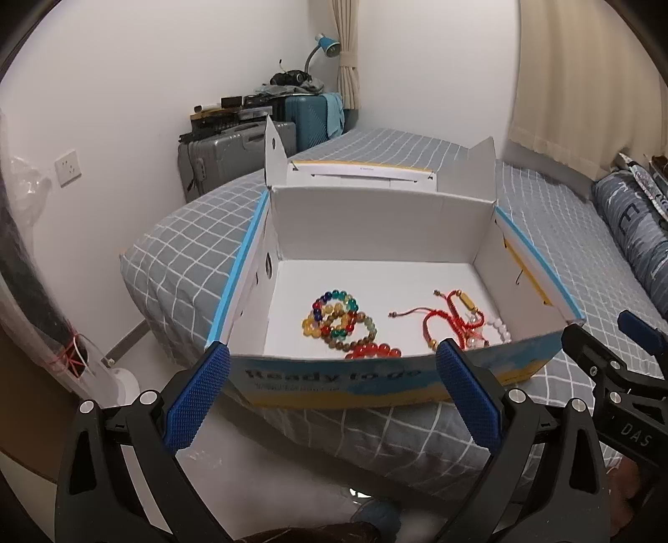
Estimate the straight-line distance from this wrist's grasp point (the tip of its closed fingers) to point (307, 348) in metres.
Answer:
0.161

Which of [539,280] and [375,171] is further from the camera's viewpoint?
[375,171]

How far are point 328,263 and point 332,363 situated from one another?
0.248 meters

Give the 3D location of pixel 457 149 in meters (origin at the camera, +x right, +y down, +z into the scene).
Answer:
(0.631, -0.626, 1.069)

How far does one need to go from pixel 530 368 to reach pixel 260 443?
0.744 metres

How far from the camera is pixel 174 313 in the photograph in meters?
0.347

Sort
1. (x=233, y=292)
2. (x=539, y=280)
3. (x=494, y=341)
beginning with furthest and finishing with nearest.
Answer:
(x=494, y=341) → (x=539, y=280) → (x=233, y=292)

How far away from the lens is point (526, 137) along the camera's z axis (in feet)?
2.695

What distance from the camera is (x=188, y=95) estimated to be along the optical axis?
0.692m

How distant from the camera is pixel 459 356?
0.091 m

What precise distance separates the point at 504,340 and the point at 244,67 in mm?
1316

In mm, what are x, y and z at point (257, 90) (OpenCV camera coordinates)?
(-341, -848, 923)

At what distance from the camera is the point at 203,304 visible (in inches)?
13.02

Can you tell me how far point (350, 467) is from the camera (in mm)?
597

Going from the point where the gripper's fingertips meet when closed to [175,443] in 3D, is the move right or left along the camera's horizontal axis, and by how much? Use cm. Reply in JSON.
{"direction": "left", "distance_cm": 4.8}

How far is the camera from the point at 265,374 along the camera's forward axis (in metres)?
0.163

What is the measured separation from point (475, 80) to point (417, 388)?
4.643 feet

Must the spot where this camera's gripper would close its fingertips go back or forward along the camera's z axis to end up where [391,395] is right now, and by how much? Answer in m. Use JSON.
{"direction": "forward", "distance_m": 0.071}

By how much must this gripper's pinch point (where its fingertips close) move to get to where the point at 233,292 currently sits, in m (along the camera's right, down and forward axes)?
(-0.076, -0.021, 0.059)

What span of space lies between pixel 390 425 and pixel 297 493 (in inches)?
22.61

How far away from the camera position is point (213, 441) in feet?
2.049

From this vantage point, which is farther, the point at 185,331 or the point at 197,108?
the point at 197,108

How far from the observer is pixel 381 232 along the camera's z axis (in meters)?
0.362

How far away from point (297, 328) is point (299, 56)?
1493 mm

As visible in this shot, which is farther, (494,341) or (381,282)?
(381,282)

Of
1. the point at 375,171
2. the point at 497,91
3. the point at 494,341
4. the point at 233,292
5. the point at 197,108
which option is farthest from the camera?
the point at 497,91

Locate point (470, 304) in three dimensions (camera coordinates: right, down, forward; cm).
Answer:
(19.6, 4.2, 32.4)
